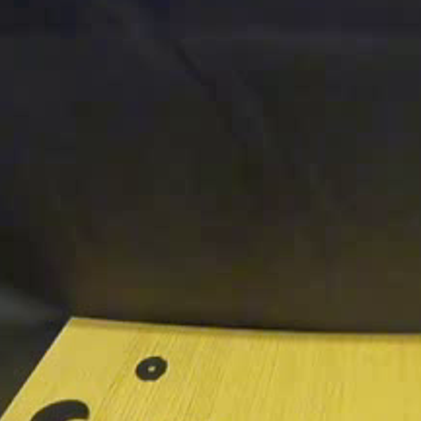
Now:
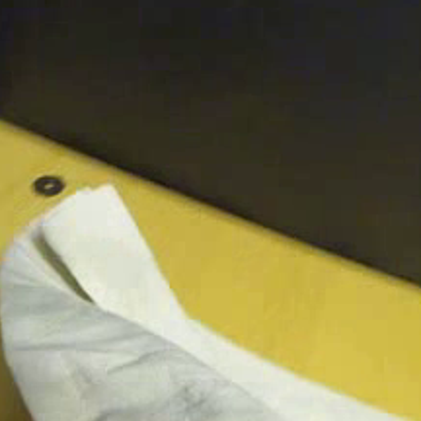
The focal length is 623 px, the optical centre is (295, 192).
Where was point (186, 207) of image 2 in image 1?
[291, 343]
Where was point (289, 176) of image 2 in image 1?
[388, 281]
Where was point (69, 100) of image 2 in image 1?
[135, 279]
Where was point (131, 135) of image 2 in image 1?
[210, 294]
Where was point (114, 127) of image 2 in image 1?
[190, 292]
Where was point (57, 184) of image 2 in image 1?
[159, 364]
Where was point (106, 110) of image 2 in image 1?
[180, 277]
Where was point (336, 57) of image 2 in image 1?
[391, 161]
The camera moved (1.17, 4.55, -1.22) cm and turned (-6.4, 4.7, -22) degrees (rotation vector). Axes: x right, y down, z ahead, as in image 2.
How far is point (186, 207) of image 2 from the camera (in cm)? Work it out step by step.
In image 1: (291, 343)
Lens distortion: too large to triangulate
Depth ≈ 48.2 cm
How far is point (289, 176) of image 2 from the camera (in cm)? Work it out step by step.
In image 1: (388, 281)
Lens distortion: too large to triangulate
Depth ≈ 42.2 cm
